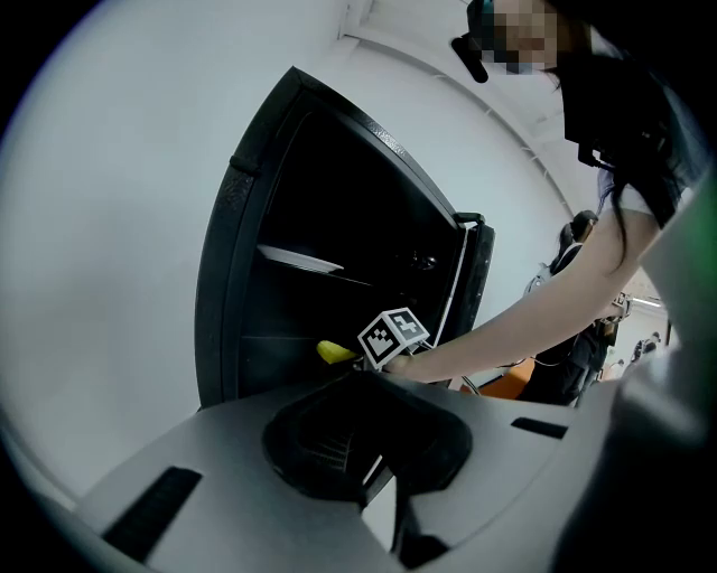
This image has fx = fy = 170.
- Need to know the nearer one: the corn seen at 334,354 or the surface at 229,279.
= surface at 229,279
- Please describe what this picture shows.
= A wide-angle view from above a gripper shows a person reaching toward an open black cabinet-like appliance, with a yellow object and a marker cube near the hand and other people in the background.
- Work out how far the corn seen at 334,354 is from the surface at 482,275. [centimeters] Number only.
= 34.3
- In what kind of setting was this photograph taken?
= An indoor room with white walls
- How far is the surface at 249,393 beyond the surface at 473,246 as seen from the camera? [centimeters] Number only.
= 10.1
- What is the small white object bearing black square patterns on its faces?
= A cube with fiducial markers
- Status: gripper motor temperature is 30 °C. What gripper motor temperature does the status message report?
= The reported gripper motor temperature is 30 °C.
